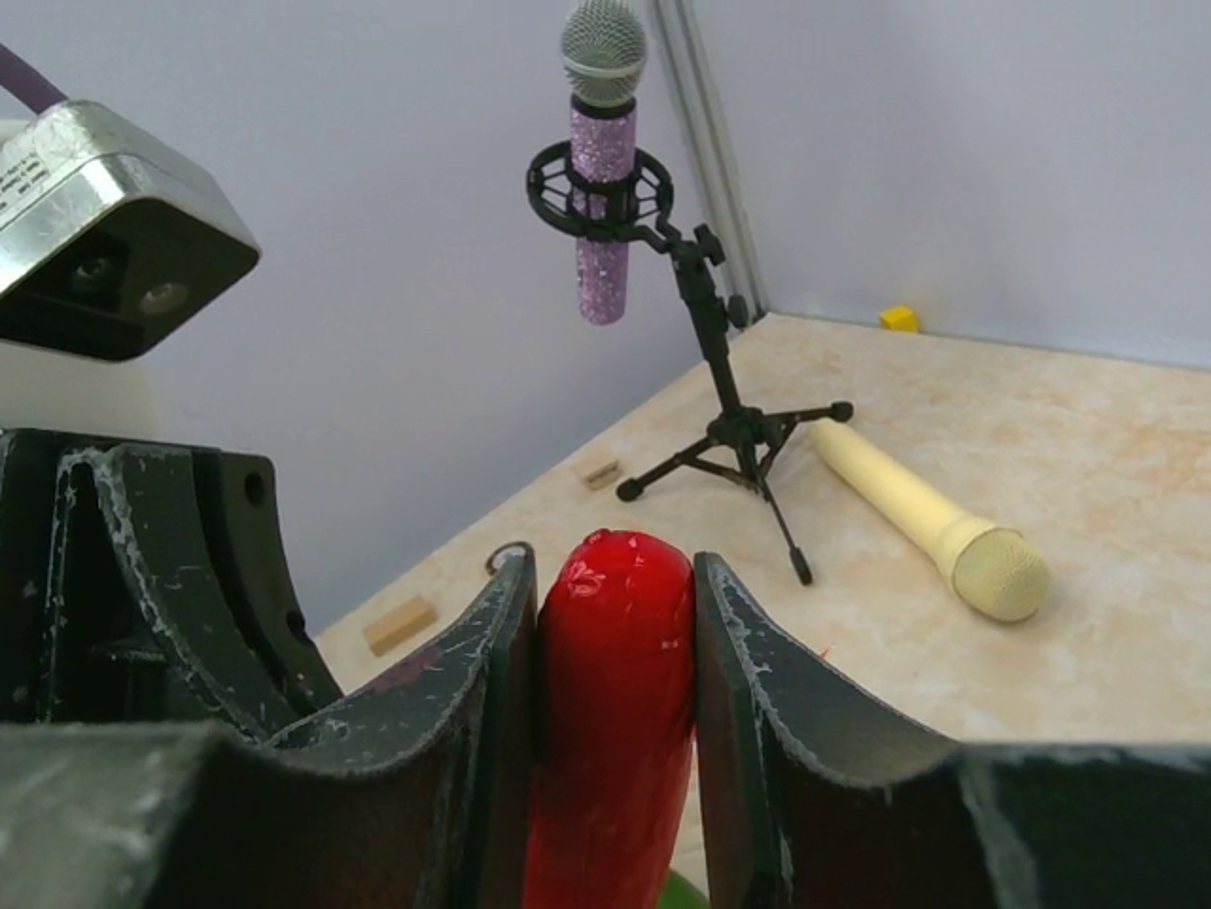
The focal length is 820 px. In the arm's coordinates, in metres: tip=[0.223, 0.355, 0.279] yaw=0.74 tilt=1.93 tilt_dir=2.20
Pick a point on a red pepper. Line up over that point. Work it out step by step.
Red pepper: at (617, 606)
Going straight down, the gripper lands: below the image
Offset right in the image ≈ 0.003 m
Offset up in the image ≈ -0.025 m, ignoring height (the point only appears above the landing spot because of the viewpoint)
Image right, in the arm's axes = (cos(yaw), sin(yaw)) = (cos(0.74), sin(0.74)) = (0.738, 0.674)
Image up, in the arm's axes = (-sin(yaw), cos(yaw)) = (-0.674, 0.738)
Move = offset right · image right + offset up · image up = 0.003 · (0.738, 0.674) + (-0.025) · (-0.674, 0.738) = (0.019, -0.016) m
Goal = tip + move = (0.223, 0.355) + (0.019, -0.016) = (0.242, 0.339) m
Distance to move = √(0.019² + (-0.016)²) = 0.025 m
Lined up before moving (within 0.02 m)? 0.025 ≥ 0.02, so no
